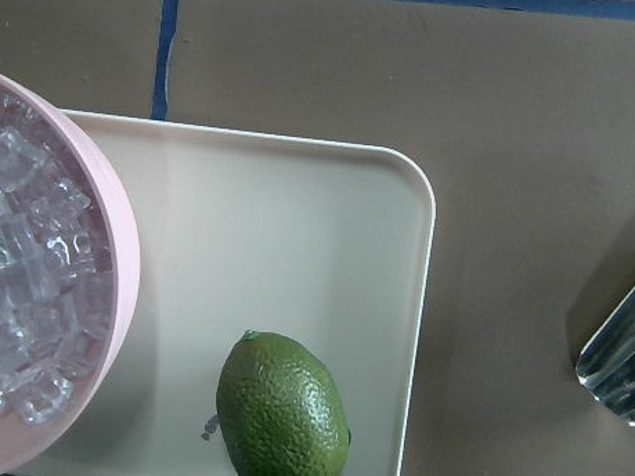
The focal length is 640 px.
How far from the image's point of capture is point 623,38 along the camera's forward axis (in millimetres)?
334

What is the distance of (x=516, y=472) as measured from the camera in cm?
37.2

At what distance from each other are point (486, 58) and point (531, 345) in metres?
0.162

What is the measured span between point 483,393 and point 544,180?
0.411 ft

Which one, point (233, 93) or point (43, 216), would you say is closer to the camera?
point (43, 216)

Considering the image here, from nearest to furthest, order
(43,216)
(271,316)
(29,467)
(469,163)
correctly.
(43,216) → (469,163) → (271,316) → (29,467)

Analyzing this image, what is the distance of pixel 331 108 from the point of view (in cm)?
36.0

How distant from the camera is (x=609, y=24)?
33.4 centimetres

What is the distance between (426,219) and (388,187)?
0.028 m

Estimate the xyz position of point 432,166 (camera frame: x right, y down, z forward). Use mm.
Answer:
(64, -40, 356)

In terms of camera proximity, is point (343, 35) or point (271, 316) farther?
point (271, 316)

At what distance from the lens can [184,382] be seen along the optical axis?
38.9 cm

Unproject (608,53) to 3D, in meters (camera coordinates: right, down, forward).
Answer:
(0.156, -0.099, 0.336)

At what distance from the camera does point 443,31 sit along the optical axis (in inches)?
13.62

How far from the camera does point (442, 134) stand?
0.353m

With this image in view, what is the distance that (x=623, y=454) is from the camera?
362 millimetres

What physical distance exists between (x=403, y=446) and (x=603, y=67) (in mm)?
238

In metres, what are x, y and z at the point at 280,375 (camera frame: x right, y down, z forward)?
(-0.019, 0.070, 0.329)

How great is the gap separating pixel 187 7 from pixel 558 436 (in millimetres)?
324

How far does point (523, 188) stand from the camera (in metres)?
0.351

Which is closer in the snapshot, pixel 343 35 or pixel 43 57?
pixel 343 35

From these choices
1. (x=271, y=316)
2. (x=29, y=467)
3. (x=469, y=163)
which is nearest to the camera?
(x=469, y=163)

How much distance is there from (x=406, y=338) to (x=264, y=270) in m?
0.090
